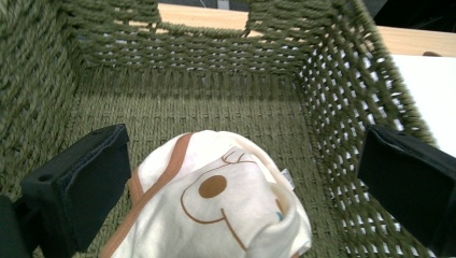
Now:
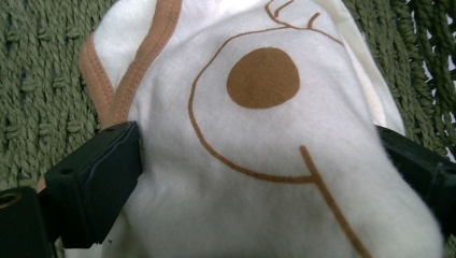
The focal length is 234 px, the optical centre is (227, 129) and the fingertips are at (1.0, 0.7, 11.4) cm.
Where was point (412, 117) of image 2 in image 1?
[324, 221]
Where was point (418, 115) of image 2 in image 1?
[328, 220]
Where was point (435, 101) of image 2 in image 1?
[336, 211]
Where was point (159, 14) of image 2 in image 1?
[172, 162]
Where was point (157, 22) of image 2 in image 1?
[170, 165]
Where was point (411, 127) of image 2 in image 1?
[323, 228]
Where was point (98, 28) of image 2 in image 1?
[142, 163]
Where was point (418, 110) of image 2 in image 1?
[328, 216]
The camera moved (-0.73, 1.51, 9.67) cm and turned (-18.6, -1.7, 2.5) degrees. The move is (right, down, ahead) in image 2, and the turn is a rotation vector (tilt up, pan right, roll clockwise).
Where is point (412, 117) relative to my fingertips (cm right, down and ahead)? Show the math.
Match in image 1: (324, 221)
Lens distortion: small
With the camera's turn undone = (324, 221) rotated by (18.6, 1.7, -2.5) degrees = (328, 137)
Parallax in x = 328 − 412 = -84 px
Pixels from centre = 328 − 227 = 101 px
Depth = (focal length × move right − pixels from centre × move ahead) / parallax = (234 × (-0.73) − 101 × 9.67) / (-84) = (-170.82 − 976.67) / (-84) = -1147.49 / (-84) = 13.7 cm
Right of the camera = (x − centre x) × depth / focal length = (412 − 227) × 13.7 / 234 = 10.8 cm
Down from the camera = (y − centre y) × depth / focal length = (117 − 129) × 13.7 / 234 = -0.7 cm
Offset = (right, down, depth) − fingertips = (10.8, -0.7, 13.7) − (1.0, 0.7, 11.4) = (9.8, -1.4, 2.3) cm
Is that point where the fingertips would close? no
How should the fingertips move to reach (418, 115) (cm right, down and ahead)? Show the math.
Match in image 1: (328, 220)
Lens distortion: small
With the camera's turn undone = (328, 220) rotated by (18.6, 1.7, -2.5) degrees = (332, 136)
Parallax in x = 332 − 418 = -86 px
Pixels from centre = 332 − 227 = 105 px
Depth = (focal length × move right − pixels from centre × move ahead) / parallax = (234 × (-0.73) − 105 × 9.67) / (-86) = (-170.82 − 1015.35) / (-86) = -1186.17 / (-86) = 13.8 cm
Right of the camera = (x − centre x) × depth / focal length = (418 − 227) × 13.8 / 234 = 11.3 cm
Down from the camera = (y − centre y) × depth / focal length = (115 − 129) × 13.8 / 234 = -0.8 cm
Offset = (right, down, depth) − fingertips = (11.3, -0.8, 13.8) − (1.0, 0.7, 11.4) = (10.3, -1.5, 2.4) cm
Is that point where the fingertips would close? no
